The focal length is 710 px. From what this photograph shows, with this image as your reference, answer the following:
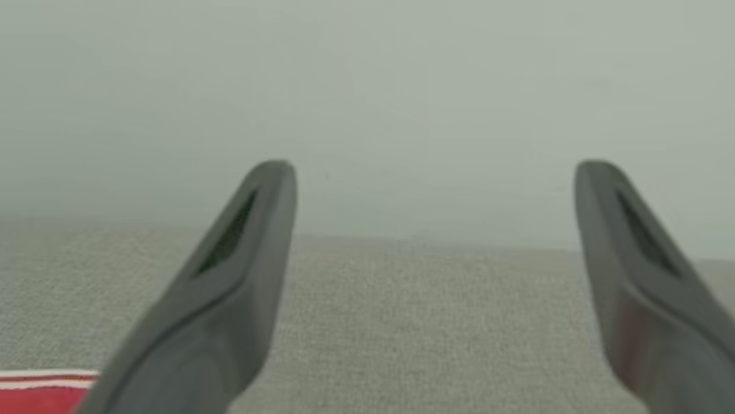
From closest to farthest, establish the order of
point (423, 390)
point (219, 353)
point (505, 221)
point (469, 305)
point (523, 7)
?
point (219, 353)
point (423, 390)
point (469, 305)
point (523, 7)
point (505, 221)

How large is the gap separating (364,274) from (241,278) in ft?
1.090

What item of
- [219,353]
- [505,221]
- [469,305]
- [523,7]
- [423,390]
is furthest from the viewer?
[505,221]

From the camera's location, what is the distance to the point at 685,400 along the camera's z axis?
0.231 feet

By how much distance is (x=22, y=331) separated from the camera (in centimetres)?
35.6

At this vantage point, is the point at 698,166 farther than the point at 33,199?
No

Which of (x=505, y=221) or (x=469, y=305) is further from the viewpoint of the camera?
(x=505, y=221)

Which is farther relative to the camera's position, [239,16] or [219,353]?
[239,16]

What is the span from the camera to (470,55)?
1.878 feet

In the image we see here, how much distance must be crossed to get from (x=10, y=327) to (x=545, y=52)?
1.398ft

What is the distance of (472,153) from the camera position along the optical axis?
2.004ft

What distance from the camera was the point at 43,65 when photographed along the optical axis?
24.18 inches

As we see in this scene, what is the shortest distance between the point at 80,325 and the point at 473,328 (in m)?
0.197

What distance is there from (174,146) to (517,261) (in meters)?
0.338

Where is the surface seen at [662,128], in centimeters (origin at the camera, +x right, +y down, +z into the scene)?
(25.7, -6.9, 58.2)

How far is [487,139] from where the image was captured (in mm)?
603

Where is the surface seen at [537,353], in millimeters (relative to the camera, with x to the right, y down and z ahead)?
(86, 73, 351)

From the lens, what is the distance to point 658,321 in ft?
0.251

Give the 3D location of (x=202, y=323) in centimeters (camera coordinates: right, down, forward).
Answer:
(-1.9, 1.3, 8.3)

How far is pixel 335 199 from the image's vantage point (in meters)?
0.644

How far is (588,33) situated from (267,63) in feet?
0.891

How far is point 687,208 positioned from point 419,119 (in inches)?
10.14

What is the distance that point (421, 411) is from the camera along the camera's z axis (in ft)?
1.022
